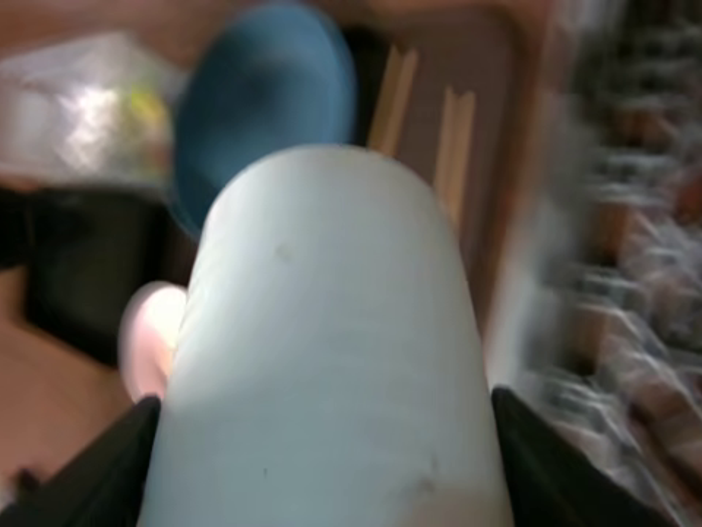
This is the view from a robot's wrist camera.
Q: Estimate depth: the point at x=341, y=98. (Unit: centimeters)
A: approximately 36.0 cm
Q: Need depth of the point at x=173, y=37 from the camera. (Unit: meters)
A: approximately 0.511 m
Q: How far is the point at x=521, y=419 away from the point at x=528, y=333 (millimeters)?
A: approximately 167 mm
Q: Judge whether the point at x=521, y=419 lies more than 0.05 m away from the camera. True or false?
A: true
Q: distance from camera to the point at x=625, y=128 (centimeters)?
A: approximately 27.3 cm
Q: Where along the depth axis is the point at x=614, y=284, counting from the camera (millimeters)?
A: approximately 269 mm
